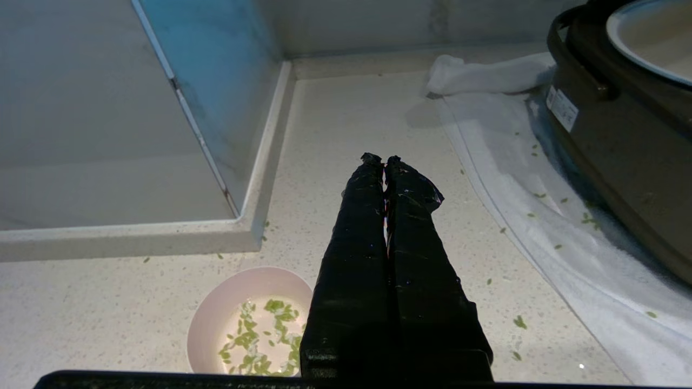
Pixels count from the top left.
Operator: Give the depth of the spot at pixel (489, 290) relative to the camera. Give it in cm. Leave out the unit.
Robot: 35.8
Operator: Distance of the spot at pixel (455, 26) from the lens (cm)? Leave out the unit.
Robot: 64.7
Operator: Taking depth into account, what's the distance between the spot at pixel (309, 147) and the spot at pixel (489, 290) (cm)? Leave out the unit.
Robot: 32.2
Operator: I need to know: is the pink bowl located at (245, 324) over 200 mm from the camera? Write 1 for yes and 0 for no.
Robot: 1
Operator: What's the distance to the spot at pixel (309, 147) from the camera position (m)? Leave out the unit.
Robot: 0.540
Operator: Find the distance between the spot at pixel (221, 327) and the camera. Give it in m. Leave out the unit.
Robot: 0.339
